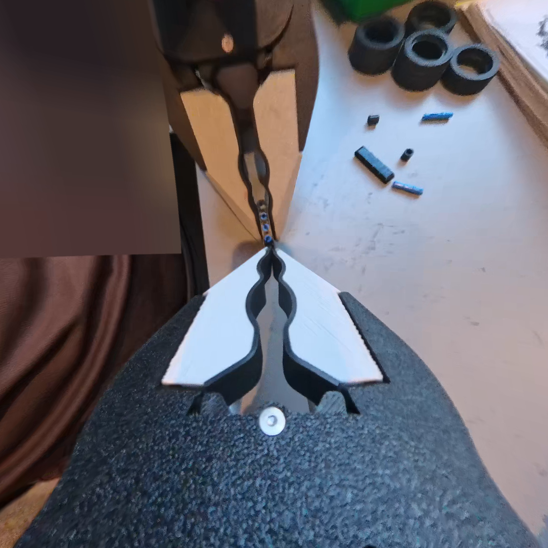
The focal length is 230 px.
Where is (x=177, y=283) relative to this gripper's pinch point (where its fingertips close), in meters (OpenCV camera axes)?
(-0.106, 0.025, 0.102)

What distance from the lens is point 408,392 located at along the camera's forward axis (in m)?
0.061

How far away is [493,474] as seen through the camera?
15.0 cm

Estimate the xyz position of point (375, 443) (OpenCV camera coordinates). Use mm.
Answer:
(21, 35, 48)

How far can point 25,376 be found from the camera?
5.52 inches

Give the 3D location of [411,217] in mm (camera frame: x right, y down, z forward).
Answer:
(114, -47, 189)

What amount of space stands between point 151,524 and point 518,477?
228 mm

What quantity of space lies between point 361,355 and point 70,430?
0.228 metres

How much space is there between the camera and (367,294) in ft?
0.582

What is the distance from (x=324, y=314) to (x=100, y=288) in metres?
0.176

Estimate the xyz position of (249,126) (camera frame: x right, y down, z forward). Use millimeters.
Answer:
(-23, -138, 215)

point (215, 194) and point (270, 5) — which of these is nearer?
point (270, 5)

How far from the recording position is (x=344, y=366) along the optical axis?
0.068 meters

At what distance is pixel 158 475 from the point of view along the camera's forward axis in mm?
43

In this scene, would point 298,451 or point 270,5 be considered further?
point 270,5

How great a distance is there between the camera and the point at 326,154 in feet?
0.673

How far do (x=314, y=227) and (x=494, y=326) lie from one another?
15.2 centimetres

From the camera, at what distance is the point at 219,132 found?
137mm

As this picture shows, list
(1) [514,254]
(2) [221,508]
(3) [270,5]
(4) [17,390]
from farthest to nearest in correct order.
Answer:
(1) [514,254], (4) [17,390], (3) [270,5], (2) [221,508]

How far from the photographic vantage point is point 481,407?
158 millimetres

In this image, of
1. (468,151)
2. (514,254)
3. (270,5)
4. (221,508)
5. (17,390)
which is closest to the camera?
(221,508)

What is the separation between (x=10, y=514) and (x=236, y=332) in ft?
4.198

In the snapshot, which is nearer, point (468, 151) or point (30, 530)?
point (30, 530)

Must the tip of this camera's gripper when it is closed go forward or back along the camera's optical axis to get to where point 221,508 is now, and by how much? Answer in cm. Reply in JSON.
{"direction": "back", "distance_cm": 11.3}

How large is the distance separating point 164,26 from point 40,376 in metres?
0.210

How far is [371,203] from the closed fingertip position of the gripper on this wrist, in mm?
103

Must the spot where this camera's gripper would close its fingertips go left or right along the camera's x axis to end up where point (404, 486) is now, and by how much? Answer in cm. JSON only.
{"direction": "right", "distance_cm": 2.4}
